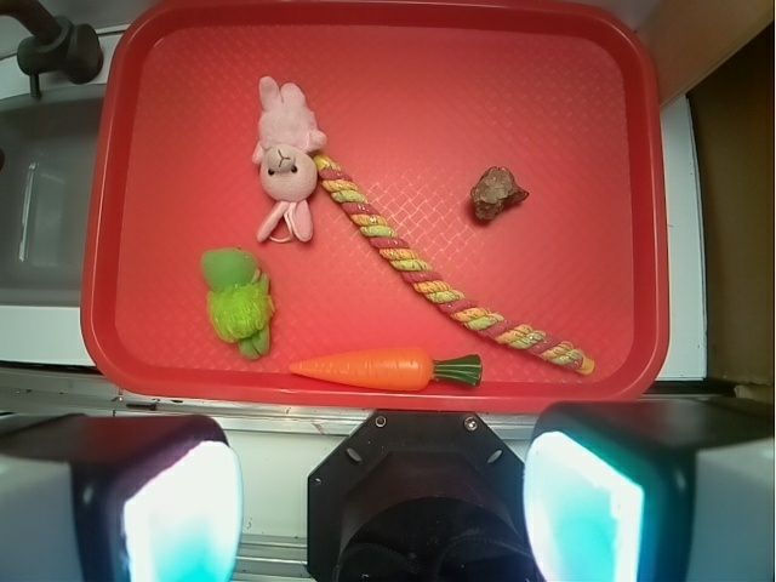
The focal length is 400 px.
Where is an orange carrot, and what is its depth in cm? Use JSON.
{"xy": [384, 369], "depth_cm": 26.3}
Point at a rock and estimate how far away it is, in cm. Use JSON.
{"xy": [497, 193], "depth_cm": 26.8}
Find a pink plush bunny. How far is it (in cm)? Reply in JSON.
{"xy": [287, 158], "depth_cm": 27.0}
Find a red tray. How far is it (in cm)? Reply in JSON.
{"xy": [376, 84], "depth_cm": 30.0}
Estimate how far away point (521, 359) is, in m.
0.280
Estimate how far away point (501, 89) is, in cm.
30.0
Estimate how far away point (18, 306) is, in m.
0.303
